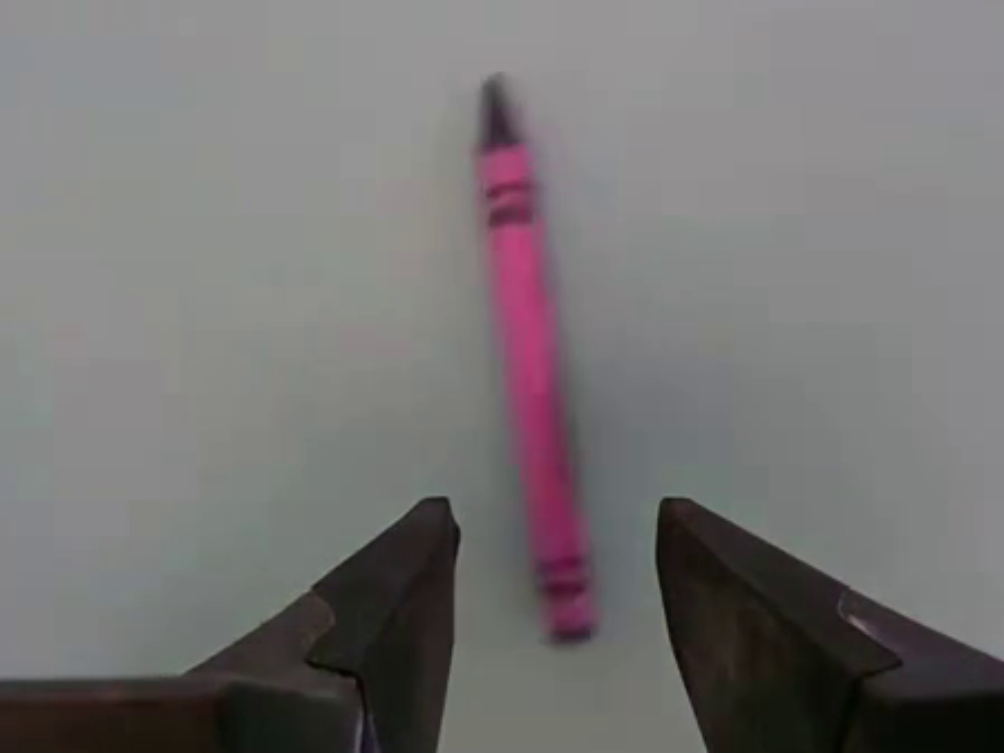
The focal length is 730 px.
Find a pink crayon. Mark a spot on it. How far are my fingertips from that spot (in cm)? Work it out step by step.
Where the fingertips would meet: at (556, 535), depth ≈ 11.0 cm
Pink crayon: at (528, 360), depth ≈ 10.2 cm
Forward = object depth - fingertip depth = 10.2 - 11.0 = -0.8 cm
Right of the fingertips ≈ -0.5 cm
Down from the fingertips ≈ -2.6 cm
Total distance = √(forward² + right² + down²) = √((-0.8)² + (-0.5)² + (-2.6)²) = 2.8 cm
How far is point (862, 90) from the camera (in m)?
0.10
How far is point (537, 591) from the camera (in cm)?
10.6
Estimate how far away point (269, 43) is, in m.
0.10
